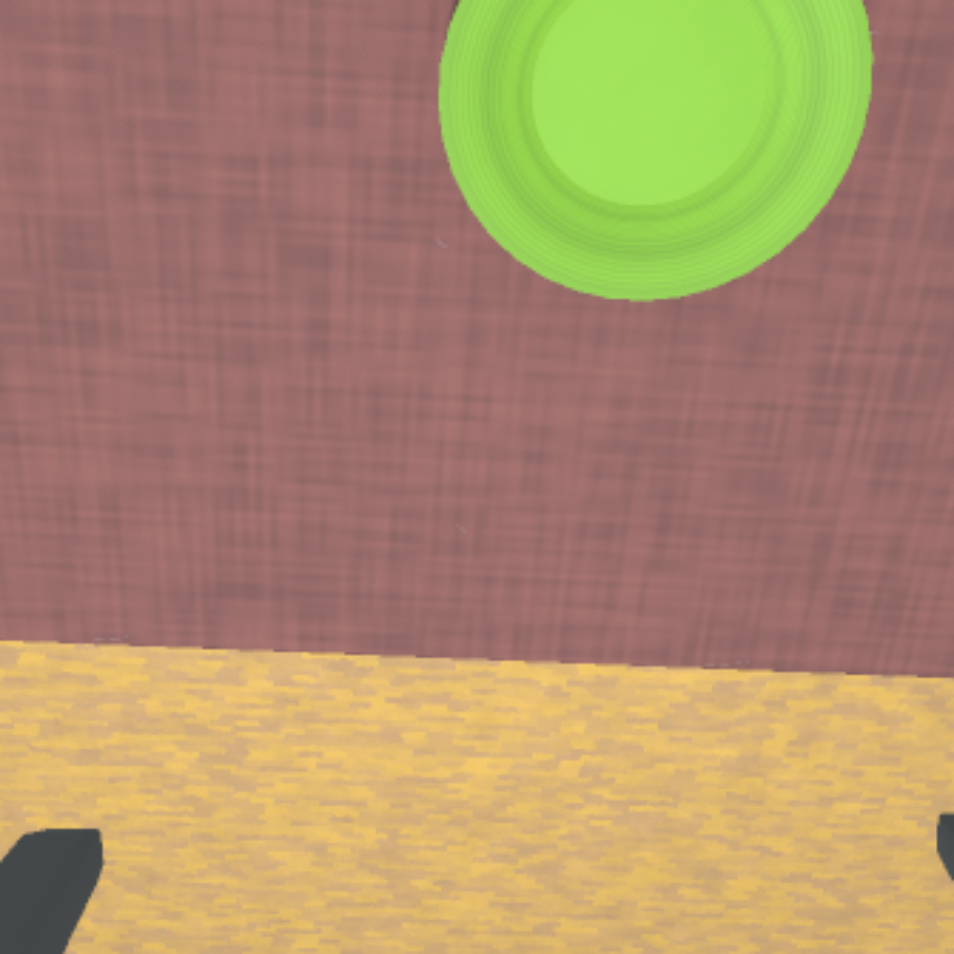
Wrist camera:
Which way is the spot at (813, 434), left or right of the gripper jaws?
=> right
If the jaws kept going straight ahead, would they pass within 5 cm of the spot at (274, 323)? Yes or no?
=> no
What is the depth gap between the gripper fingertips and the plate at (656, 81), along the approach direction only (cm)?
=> 27.6 cm
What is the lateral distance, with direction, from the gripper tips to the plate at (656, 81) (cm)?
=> 5.7 cm right
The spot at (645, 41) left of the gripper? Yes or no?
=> no
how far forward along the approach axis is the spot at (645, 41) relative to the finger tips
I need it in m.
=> 0.273 m
